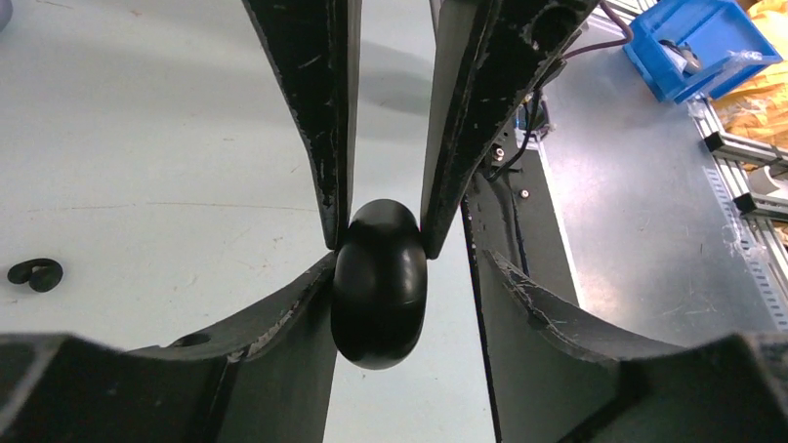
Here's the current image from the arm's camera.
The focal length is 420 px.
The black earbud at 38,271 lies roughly 28 centimetres from the fingertips.
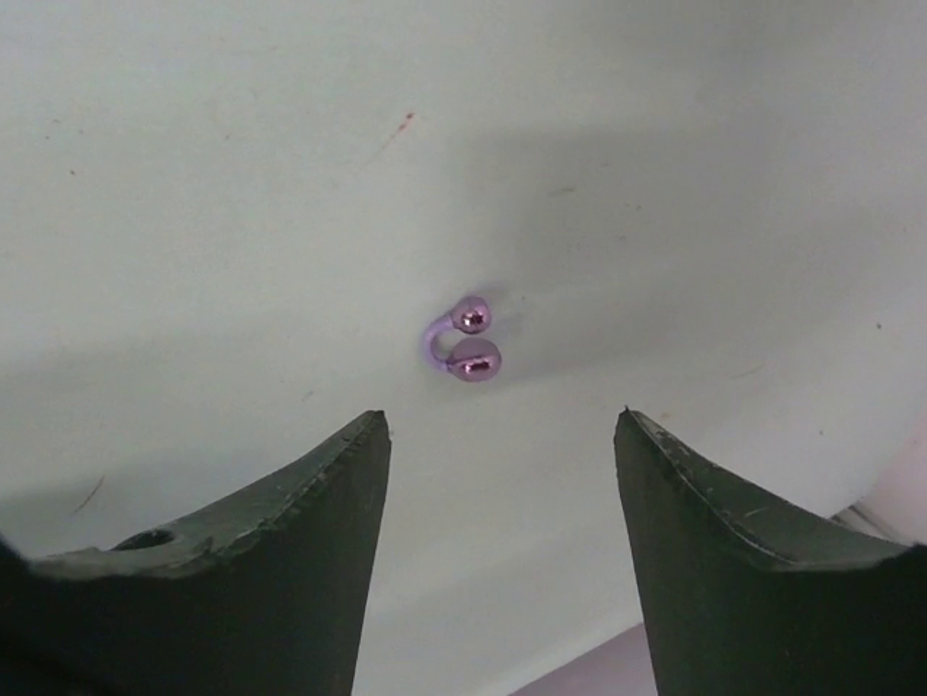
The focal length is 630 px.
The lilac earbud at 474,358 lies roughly 7 centimetres from the fingertips.
